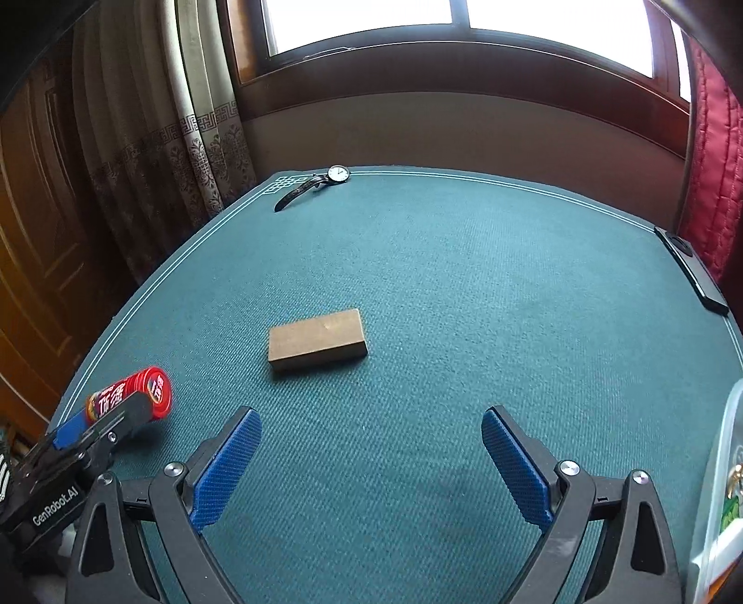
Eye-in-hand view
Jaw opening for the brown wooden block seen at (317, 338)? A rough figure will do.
3 cm
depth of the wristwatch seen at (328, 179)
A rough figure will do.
36 cm
